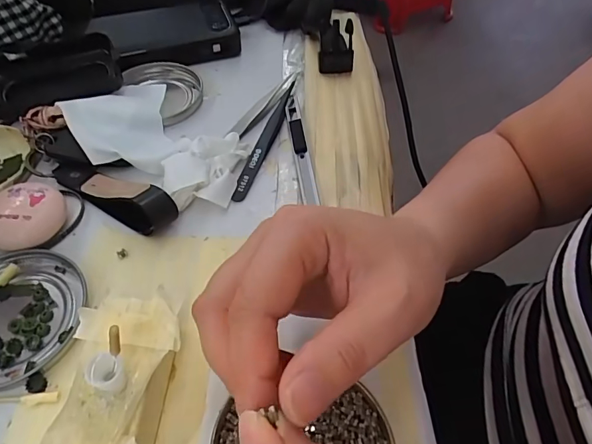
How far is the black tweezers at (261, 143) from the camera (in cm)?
33.0
